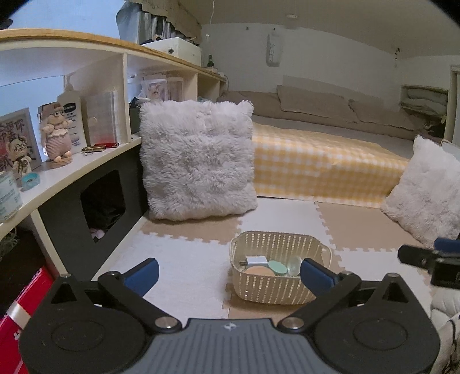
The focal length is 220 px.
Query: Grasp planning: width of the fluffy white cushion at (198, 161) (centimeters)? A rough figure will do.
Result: 35cm wide.
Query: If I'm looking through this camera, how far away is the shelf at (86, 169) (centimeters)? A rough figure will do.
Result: Depth: 36cm.
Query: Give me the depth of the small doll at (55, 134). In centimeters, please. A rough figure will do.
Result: Depth: 33cm.
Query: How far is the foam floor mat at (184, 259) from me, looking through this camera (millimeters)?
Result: Roughly 516mm from the viewpoint.
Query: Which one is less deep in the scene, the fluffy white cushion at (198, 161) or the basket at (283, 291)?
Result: The basket, I think.
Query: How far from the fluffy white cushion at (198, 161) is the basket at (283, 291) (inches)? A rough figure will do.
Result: Looks like 16in.
